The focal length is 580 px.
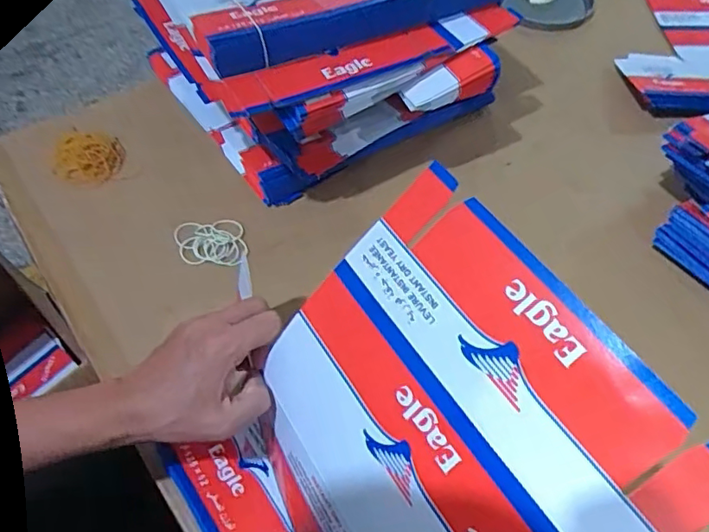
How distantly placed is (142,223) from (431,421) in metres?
0.486

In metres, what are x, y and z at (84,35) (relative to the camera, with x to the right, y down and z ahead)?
(-1.045, -0.892, 2.239)

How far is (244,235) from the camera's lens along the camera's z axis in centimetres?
65.2

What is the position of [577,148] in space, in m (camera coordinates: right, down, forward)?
(0.289, -0.153, 0.750)

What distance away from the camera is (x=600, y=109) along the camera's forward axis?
0.841 metres

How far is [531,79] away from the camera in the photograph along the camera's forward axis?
850 mm

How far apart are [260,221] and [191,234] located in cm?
7.8

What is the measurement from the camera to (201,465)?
47.5 centimetres

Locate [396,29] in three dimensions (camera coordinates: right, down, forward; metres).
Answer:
(0.046, -0.257, 0.630)

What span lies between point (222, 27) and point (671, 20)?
80.1 cm

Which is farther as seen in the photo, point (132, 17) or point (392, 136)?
point (132, 17)

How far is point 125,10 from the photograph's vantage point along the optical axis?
83.76 inches

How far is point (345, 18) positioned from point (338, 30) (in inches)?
0.58

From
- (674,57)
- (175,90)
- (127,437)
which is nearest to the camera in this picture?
(127,437)

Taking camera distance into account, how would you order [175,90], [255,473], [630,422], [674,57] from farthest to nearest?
[674,57]
[175,90]
[255,473]
[630,422]

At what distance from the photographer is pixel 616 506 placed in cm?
27.8

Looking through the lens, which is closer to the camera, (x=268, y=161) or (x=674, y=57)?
(x=268, y=161)

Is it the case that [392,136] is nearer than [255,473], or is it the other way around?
[255,473]

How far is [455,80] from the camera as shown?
0.612 meters

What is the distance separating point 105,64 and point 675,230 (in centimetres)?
220.2

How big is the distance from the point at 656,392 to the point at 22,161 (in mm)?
709

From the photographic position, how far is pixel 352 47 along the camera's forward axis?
61.0cm

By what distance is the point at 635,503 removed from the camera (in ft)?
0.905
